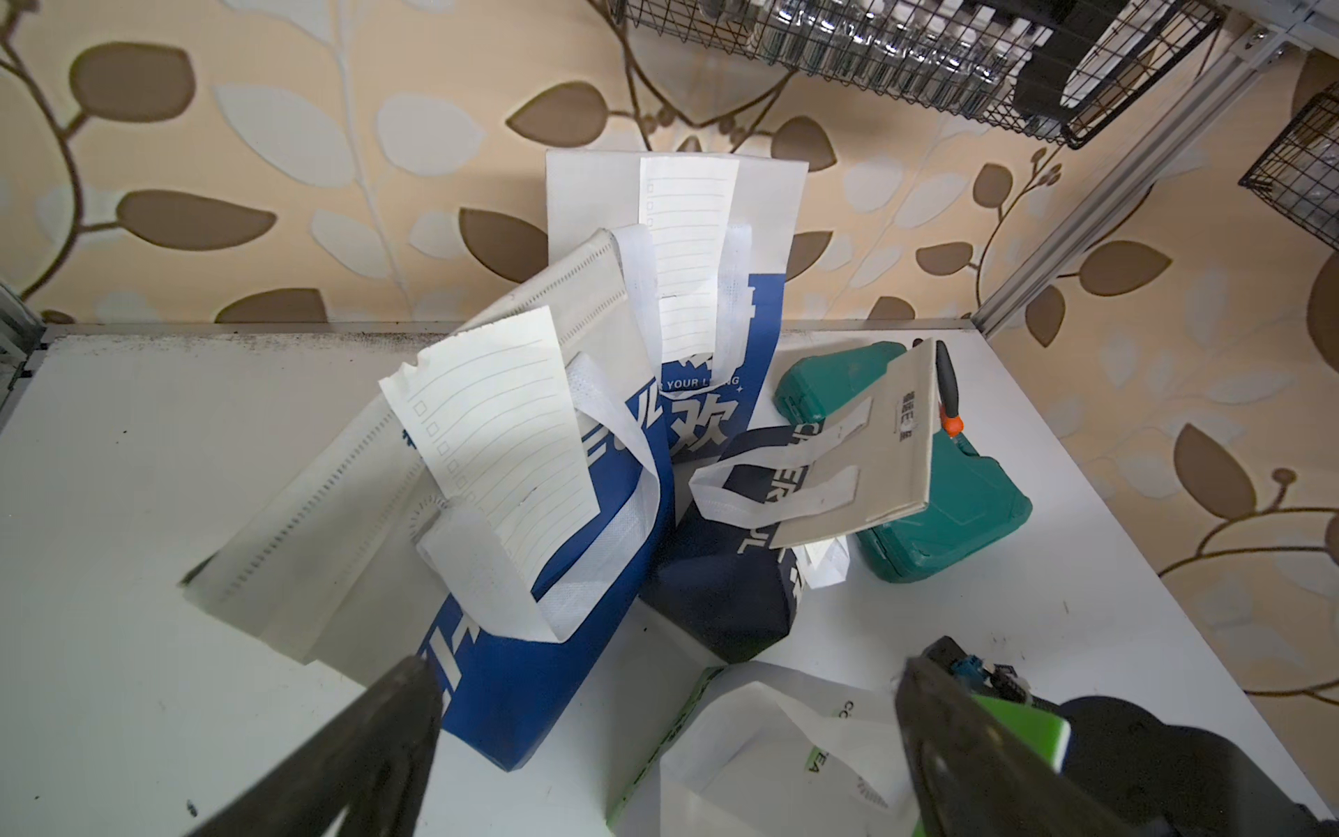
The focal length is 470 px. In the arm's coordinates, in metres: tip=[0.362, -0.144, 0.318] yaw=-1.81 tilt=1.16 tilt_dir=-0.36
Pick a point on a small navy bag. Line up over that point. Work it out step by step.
Small navy bag: at (717, 586)
Spot straight below the gripper: (558, 780)
Gap right in the image ≈ 0.087 m
Gap up in the image ≈ 0.096 m
Image right, in the arm's axes = (cos(yaw), sin(yaw)) = (cos(-1.81), sin(-1.81)) = (-0.237, -0.972)
Image up, in the arm's axes = (-sin(yaw), cos(yaw)) = (0.972, -0.237)
Move = gap right × image right + gap up × image up = 0.087 × (-0.237, -0.972) + 0.096 × (0.972, -0.237) = (0.073, -0.107) m
Target = tip + move = (0.362, -0.144) + (0.073, -0.107) = (0.435, -0.251) m
Distance to move = √(0.073² + (-0.107)²) = 0.130 m
Lined up to begin with (within 0.02 m)? 0.130 ≥ 0.02, so no
